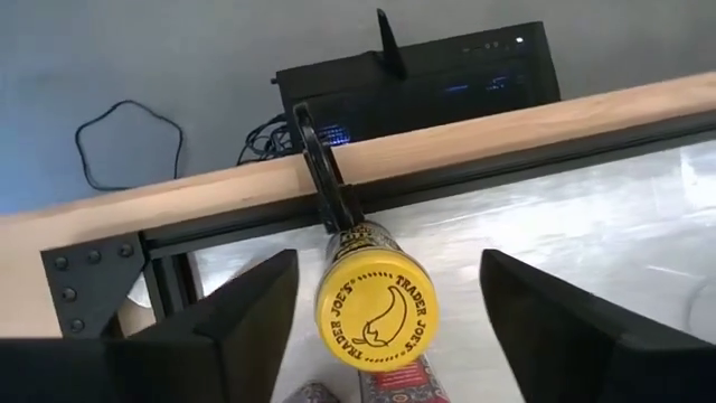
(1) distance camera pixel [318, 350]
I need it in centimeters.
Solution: 25.2 cm.
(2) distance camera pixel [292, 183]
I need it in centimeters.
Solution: 24.1 cm.
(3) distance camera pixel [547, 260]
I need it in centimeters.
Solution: 25.4 cm.
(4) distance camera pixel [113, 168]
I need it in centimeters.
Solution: 98.1 cm.
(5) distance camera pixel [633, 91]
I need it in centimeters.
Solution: 24.5 cm.
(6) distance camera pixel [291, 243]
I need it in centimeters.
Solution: 24.4 cm.
